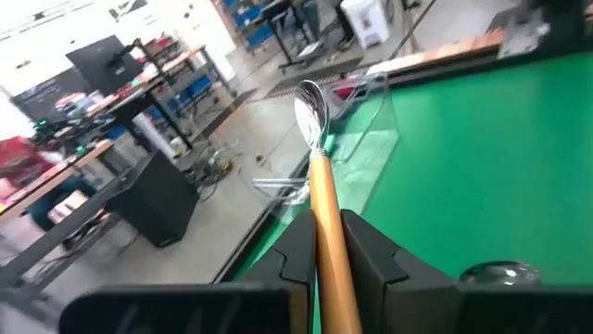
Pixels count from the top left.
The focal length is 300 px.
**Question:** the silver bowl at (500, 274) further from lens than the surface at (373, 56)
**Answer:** nope

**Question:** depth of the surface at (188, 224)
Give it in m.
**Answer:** 2.503 metres

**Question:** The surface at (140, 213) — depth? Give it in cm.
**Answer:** 220.1 centimetres

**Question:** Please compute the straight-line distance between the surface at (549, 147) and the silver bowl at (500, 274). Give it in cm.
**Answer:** 19.2 centimetres

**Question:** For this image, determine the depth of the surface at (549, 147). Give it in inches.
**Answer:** 13.5 inches

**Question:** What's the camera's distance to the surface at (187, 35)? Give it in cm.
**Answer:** 506.0 centimetres

